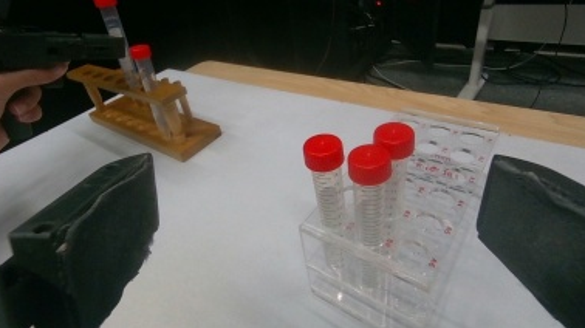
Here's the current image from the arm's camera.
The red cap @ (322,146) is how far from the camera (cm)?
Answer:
17.3 cm
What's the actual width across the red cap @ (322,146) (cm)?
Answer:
2.0 cm
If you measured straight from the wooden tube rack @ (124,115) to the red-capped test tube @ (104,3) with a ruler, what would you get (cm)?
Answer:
18.7 cm
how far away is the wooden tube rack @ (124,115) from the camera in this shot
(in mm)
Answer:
508 mm
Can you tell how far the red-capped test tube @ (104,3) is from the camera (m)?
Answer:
0.362 m
